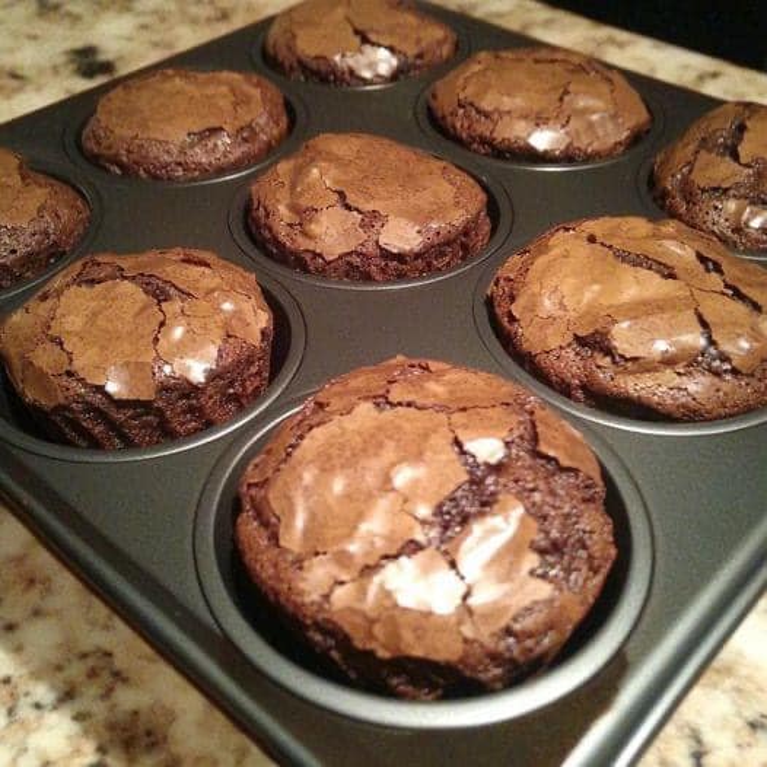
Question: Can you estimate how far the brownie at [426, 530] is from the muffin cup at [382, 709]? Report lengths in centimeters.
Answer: About 2.8 cm.

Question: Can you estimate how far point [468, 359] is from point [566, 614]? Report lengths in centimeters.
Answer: About 6.4 cm.

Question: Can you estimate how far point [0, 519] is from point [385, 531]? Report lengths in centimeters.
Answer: About 8.5 cm.

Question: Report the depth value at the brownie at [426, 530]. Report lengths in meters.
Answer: 0.203 m, roughly.

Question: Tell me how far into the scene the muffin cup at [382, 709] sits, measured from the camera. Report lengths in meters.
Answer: 0.195 m from the camera.

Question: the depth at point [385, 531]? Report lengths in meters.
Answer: About 0.203 m from the camera.

